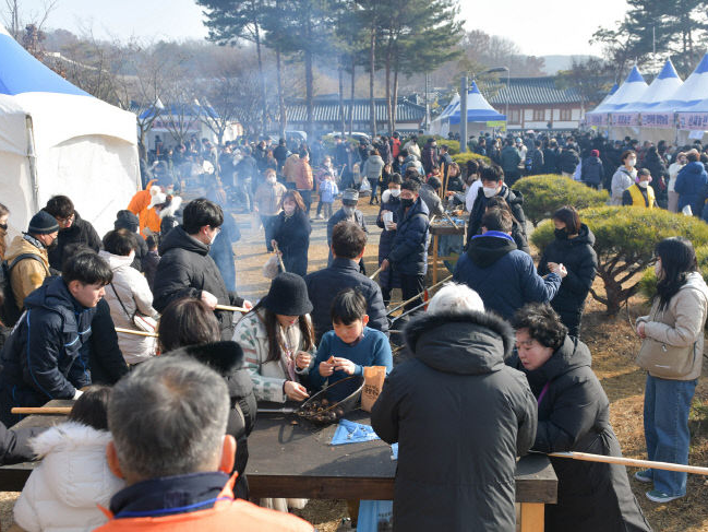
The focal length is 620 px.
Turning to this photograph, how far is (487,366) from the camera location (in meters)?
2.13

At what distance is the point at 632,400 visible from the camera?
5.70 meters

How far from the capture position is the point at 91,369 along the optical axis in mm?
3645

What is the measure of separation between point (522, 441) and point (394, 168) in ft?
56.0

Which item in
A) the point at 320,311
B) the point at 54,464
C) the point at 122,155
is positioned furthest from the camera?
the point at 122,155

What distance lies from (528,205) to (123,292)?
26.1 feet

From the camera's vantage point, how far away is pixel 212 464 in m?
1.40

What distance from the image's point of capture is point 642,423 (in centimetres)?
517

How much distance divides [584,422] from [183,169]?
21751 mm

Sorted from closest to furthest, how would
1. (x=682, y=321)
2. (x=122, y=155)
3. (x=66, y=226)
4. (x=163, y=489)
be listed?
(x=163, y=489) < (x=682, y=321) < (x=66, y=226) < (x=122, y=155)

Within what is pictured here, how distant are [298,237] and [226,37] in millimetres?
30528

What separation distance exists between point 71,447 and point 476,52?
262 ft

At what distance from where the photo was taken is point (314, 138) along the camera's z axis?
42263 millimetres

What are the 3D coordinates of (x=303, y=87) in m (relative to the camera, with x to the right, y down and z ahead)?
(-3.92, -13.93, 48.48)

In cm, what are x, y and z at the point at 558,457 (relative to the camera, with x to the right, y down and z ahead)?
(94, 88, 282)

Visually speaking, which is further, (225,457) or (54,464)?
(54,464)

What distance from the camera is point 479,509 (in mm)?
2127

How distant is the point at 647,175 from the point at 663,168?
19.0ft

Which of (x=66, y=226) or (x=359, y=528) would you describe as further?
(x=66, y=226)

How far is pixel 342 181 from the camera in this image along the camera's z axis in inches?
736

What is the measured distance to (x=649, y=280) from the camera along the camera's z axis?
491 cm

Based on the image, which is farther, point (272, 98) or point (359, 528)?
point (272, 98)

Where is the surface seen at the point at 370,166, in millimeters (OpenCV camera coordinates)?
(481, -2903, 18056)
